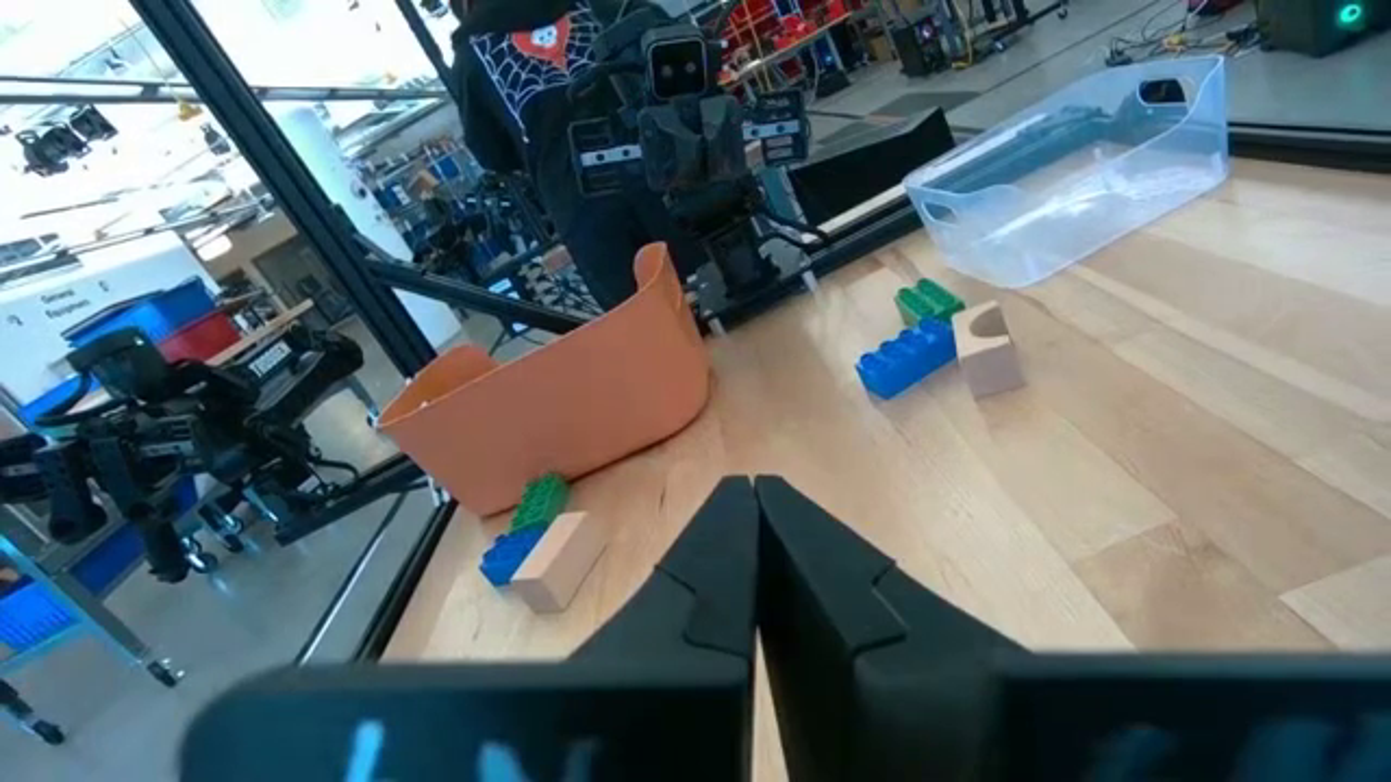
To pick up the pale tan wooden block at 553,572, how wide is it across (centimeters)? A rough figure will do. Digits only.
4
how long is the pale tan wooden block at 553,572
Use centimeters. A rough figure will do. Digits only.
7
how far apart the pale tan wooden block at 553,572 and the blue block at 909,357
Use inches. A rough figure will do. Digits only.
10
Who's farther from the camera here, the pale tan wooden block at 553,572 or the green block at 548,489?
green block
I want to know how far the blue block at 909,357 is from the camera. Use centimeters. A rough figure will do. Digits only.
45
